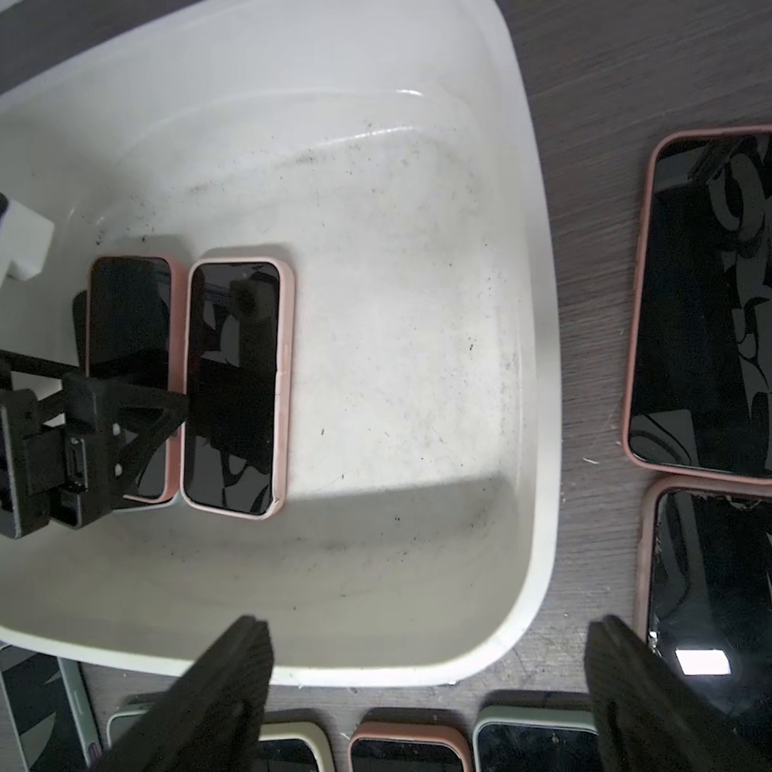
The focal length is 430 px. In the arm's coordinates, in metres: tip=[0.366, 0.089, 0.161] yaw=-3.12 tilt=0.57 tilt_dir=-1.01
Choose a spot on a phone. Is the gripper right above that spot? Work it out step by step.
Phone: at (130, 308)
Where the gripper would land: (524, 501)
Gap right in the image ~ -0.261 m
Gap up in the image ~ 0.102 m
Image right, in the arm's axes = (cos(yaw), sin(yaw)) = (cos(-3.12), sin(-3.12)) = (-1.000, -0.022)
Image up, in the arm's axes = (-sin(yaw), cos(yaw)) = (0.022, -1.000)
Move = gap right * image right + gap up * image up = -0.261 * (-1.000, -0.022) + 0.102 * (0.022, -1.000) = (0.263, -0.096) m
Goal = tip + move = (0.366, 0.089) + (0.263, -0.096) = (0.629, -0.007) m
Length of the move = sqrt(0.263**2 + (-0.096)**2) = 0.280 m
Lined up (within 0.02 m)? 0.280 >= 0.02, so no
